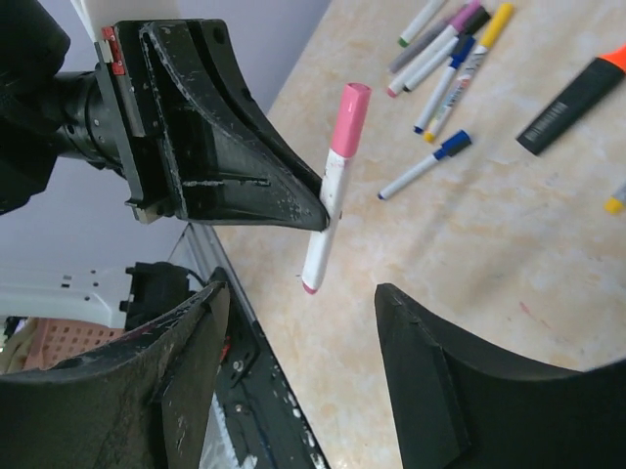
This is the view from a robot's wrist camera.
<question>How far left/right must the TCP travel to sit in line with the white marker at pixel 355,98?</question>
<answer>2.1 cm to the right</answer>
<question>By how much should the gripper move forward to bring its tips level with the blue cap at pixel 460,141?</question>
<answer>~20.4 cm</answer>
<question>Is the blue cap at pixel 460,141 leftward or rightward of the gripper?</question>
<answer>right</answer>
